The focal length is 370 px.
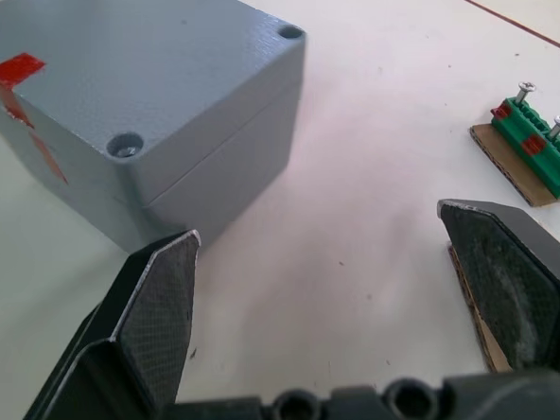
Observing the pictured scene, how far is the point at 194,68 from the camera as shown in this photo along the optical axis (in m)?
0.097

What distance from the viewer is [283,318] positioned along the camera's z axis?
11.8 cm

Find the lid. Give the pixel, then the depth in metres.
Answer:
(153, 64), 0.096 metres

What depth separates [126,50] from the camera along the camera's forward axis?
0.325ft

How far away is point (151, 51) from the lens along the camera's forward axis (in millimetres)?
99

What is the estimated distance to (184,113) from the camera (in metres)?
0.087

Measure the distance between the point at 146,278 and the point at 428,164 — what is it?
13.3 centimetres

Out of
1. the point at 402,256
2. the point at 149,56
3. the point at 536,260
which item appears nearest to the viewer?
the point at 536,260

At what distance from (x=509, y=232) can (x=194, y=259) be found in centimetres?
7.8

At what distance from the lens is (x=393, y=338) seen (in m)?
0.118

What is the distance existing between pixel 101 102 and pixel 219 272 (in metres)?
0.064

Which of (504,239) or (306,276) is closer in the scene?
(504,239)

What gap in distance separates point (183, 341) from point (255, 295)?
0.035 meters

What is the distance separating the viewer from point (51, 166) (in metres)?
0.106

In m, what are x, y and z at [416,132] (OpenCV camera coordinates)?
(0.064, -0.036, 0.172)

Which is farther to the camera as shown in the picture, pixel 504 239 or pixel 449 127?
pixel 449 127

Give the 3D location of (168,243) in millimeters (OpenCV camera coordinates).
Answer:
(-27, 8, 90)

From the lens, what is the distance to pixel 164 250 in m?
0.086
